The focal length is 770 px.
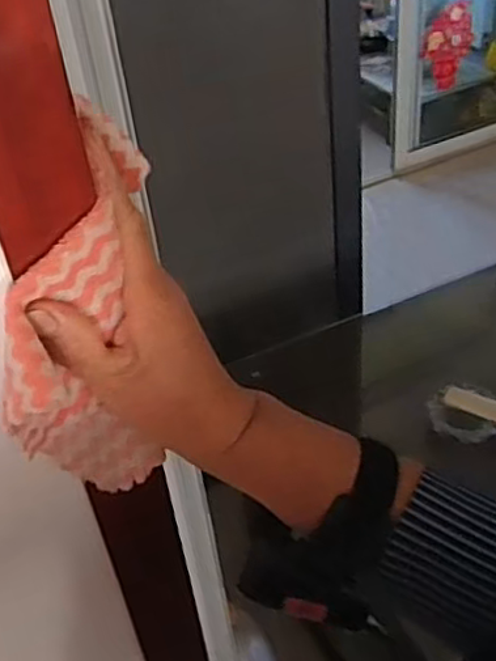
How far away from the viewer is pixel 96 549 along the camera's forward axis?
0.461m

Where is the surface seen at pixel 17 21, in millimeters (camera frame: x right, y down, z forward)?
(-86, -116, 287)

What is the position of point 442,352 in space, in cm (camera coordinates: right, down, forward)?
(44.2, 5.0, 173.1)

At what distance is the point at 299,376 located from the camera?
1929 millimetres

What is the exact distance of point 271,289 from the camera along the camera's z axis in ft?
5.980

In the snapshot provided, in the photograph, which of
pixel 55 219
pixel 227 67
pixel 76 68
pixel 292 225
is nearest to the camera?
pixel 55 219

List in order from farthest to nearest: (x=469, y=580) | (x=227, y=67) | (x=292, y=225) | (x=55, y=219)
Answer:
(x=292, y=225), (x=227, y=67), (x=469, y=580), (x=55, y=219)

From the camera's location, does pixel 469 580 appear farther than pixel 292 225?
No

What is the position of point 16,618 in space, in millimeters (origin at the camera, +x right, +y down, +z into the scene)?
(-141, 175, 467)

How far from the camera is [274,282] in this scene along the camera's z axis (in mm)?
1812

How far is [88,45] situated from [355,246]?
4.193 feet

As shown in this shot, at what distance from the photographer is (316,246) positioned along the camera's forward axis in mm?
1745

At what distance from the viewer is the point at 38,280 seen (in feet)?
1.113

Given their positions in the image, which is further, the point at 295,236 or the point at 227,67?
the point at 295,236

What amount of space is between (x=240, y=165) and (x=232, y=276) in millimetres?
278

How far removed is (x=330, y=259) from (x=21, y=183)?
1478mm

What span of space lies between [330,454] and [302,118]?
1.280 metres

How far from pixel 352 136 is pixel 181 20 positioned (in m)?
0.420

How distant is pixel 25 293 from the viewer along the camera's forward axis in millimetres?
339

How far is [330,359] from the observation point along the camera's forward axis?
1.890 meters

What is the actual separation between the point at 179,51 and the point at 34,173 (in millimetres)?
1305

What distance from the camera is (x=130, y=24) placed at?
1.426m

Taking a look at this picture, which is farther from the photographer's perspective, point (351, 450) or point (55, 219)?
point (351, 450)
